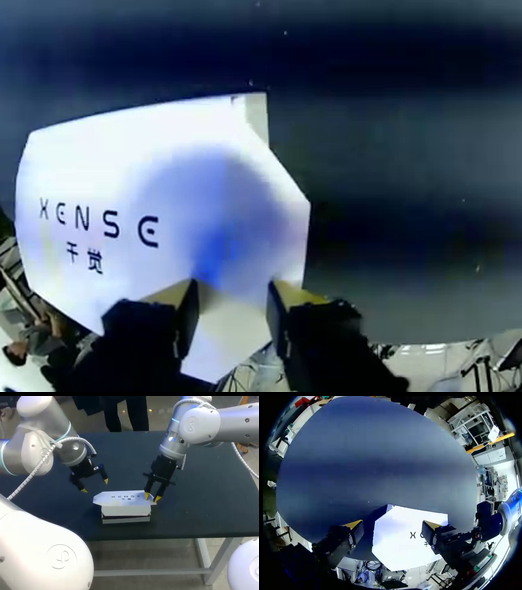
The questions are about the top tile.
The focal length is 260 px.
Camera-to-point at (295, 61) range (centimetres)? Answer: 12.0 cm from the camera.
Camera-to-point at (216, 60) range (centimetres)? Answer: 13.0 cm from the camera.
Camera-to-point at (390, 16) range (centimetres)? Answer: 9.5 cm from the camera.
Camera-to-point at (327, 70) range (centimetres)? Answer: 11.8 cm from the camera.
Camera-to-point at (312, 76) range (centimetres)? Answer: 12.1 cm from the camera.
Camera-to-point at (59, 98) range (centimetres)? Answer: 17.5 cm from the camera.
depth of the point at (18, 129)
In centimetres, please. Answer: I'd estimate 22.0 cm.
